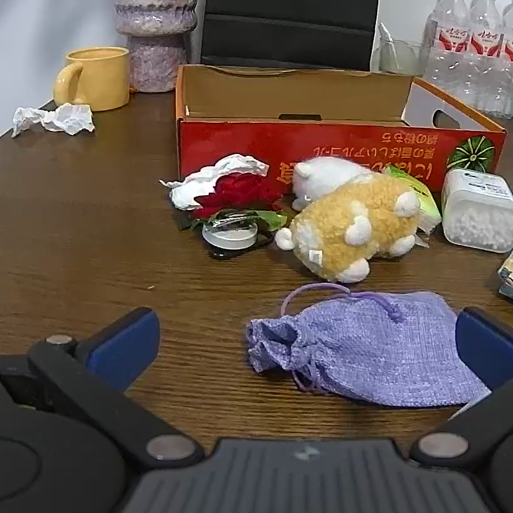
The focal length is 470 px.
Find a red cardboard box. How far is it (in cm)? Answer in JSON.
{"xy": [412, 129], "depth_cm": 43.4}
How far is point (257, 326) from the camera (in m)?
0.235
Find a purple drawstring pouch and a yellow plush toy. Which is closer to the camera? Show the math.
Purple drawstring pouch: pixel (364, 346), depth ≈ 24.4 cm
Yellow plush toy: pixel (371, 216), depth ≈ 32.4 cm
Comparison: 24.4 < 32.4
Answer: purple drawstring pouch
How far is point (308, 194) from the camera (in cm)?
38.0
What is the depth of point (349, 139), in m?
0.422
